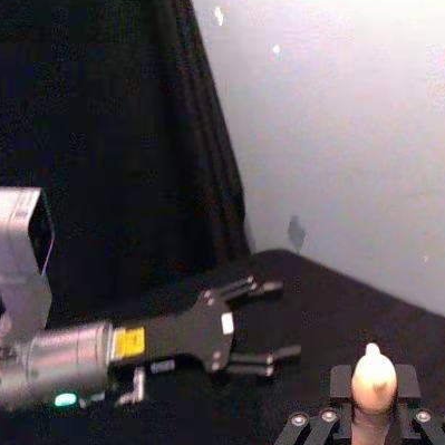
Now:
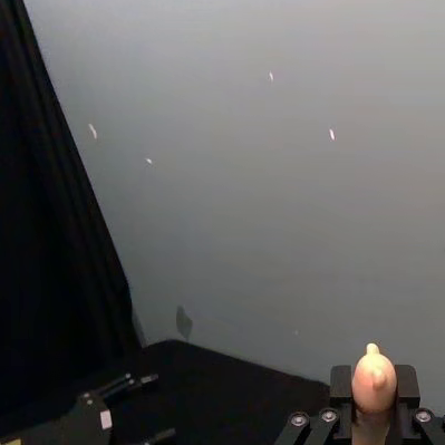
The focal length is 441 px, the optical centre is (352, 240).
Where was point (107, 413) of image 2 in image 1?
[229, 316]
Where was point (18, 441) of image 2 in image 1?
[141, 329]
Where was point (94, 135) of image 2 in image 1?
[219, 22]
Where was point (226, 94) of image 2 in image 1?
out of view
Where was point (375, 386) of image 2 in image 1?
moved
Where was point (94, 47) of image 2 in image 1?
out of view
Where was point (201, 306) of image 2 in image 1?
[317, 217]
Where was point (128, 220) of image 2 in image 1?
[249, 119]
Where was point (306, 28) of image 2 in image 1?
out of view
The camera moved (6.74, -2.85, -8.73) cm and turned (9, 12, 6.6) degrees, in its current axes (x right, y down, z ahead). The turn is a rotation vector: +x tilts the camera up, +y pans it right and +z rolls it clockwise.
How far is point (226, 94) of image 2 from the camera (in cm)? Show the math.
In image 1: out of view, so can't triangulate
Depth by eye ~ 60.2 cm
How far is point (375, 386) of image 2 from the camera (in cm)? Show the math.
In image 1: it moved, so can't triangulate
Depth by eye ~ 14.4 cm
